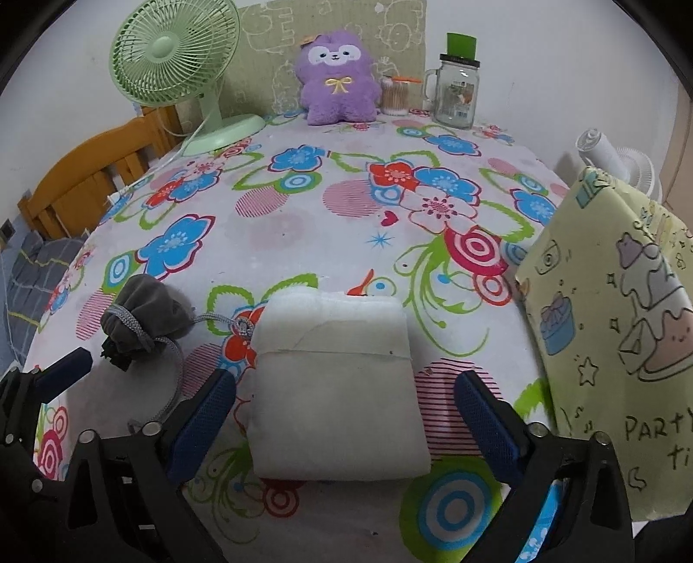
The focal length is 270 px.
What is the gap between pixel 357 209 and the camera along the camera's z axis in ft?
0.697

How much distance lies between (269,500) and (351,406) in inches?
2.44

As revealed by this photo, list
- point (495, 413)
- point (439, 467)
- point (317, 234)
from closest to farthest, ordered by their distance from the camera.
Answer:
point (495, 413) → point (439, 467) → point (317, 234)

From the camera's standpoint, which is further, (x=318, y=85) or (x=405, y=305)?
(x=318, y=85)

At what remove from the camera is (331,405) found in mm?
97

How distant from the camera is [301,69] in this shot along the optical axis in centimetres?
33.5

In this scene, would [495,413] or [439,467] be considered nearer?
[495,413]

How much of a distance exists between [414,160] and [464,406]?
270 mm

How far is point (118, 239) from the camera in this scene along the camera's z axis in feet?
0.735

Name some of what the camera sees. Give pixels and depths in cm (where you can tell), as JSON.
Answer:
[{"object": "pale green patterned board", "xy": [271, 50]}, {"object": "purple plush toy", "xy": [335, 87], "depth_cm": 33.2}, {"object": "yellow cartoon-printed bag", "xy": [614, 338]}, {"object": "folded white cloth", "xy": [333, 381], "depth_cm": 10.2}, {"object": "flowered tablecloth", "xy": [302, 208], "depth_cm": 21.8}, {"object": "glass mug jar", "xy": [455, 95]}]

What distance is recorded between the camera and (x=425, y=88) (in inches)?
16.33

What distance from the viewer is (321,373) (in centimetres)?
10.3

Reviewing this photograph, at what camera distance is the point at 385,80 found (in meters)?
0.364

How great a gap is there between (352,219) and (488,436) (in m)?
0.176

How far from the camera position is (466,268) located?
16.9 cm

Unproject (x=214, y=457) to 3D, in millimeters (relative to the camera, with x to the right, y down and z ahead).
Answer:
(-64, 79, 103)

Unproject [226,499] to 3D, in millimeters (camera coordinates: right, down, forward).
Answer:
(-56, 95, 90)

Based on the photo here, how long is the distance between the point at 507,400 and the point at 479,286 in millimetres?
76
